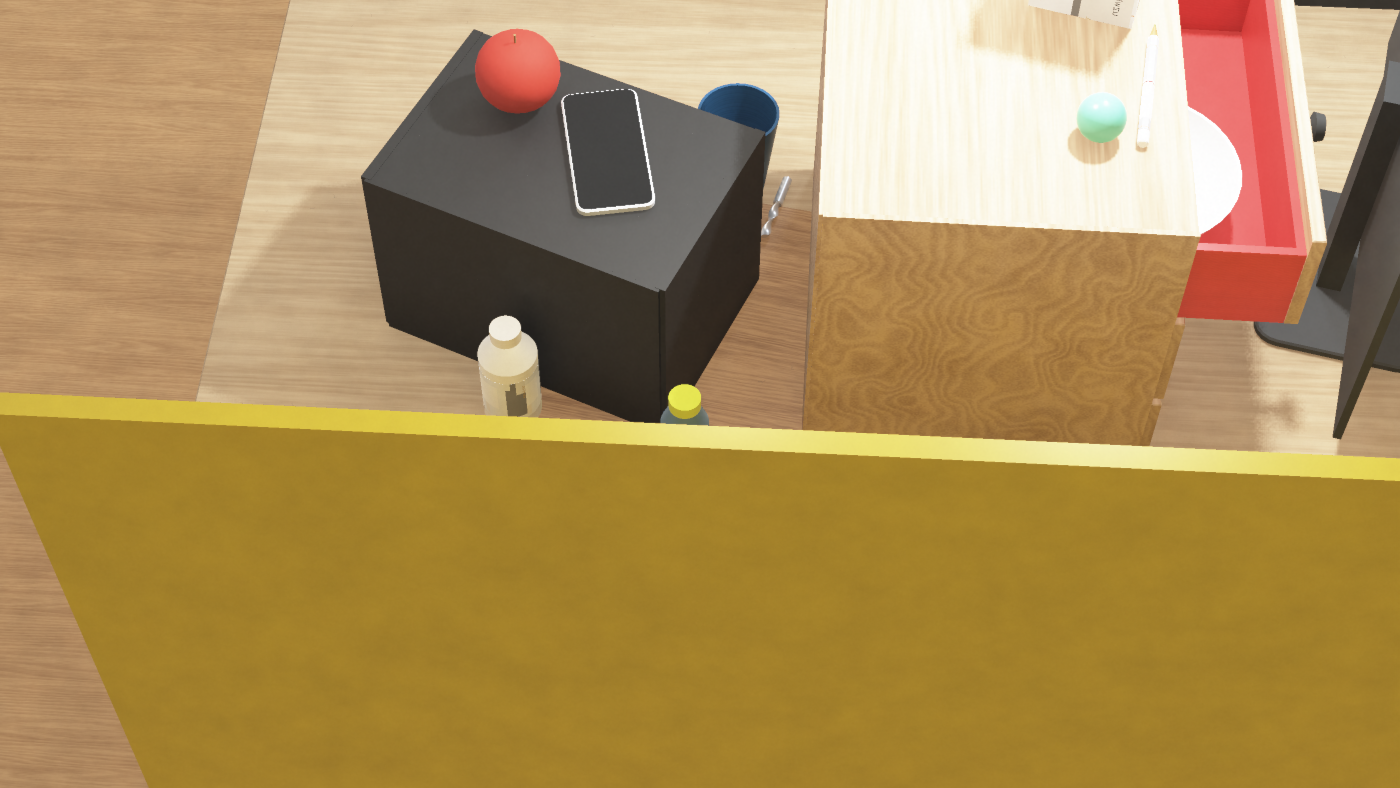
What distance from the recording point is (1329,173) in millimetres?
2355

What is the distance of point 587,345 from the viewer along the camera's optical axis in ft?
6.845

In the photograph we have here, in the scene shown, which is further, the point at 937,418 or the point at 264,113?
the point at 264,113

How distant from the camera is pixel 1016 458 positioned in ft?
5.231

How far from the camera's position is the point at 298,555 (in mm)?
1748

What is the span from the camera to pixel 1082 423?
6.699 feet

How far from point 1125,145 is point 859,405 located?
349 millimetres

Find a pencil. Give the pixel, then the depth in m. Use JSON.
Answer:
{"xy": [1148, 89], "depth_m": 1.909}

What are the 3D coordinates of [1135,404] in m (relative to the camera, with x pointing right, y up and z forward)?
(0.399, -0.010, 2.013)

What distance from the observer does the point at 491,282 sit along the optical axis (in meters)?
2.079

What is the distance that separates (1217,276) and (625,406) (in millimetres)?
588

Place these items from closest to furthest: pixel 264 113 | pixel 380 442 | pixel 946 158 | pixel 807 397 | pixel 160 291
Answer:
1. pixel 380 442
2. pixel 946 158
3. pixel 807 397
4. pixel 264 113
5. pixel 160 291

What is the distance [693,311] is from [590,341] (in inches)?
4.00

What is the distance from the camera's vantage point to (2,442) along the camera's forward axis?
5.386 ft

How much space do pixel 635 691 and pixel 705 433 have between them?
0.376 meters

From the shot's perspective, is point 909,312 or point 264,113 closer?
point 909,312

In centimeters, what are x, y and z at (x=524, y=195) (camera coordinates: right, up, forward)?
(-16.3, 18.4, 203.8)

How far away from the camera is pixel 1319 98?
95.30 inches
